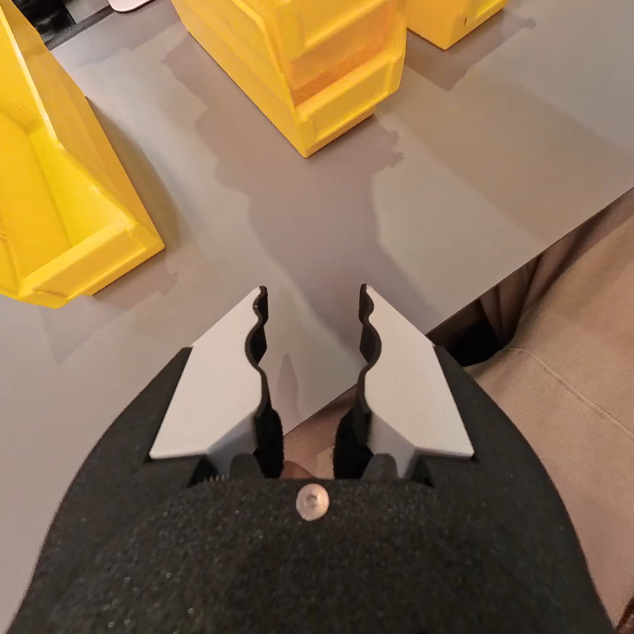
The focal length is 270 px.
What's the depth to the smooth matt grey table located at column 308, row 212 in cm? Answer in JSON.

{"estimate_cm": 23.1}

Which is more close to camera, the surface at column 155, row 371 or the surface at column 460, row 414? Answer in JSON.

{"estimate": "surface at column 460, row 414"}

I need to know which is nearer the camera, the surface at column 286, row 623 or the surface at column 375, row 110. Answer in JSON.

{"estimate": "surface at column 286, row 623"}

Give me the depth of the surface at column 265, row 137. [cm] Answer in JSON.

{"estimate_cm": 26.1}

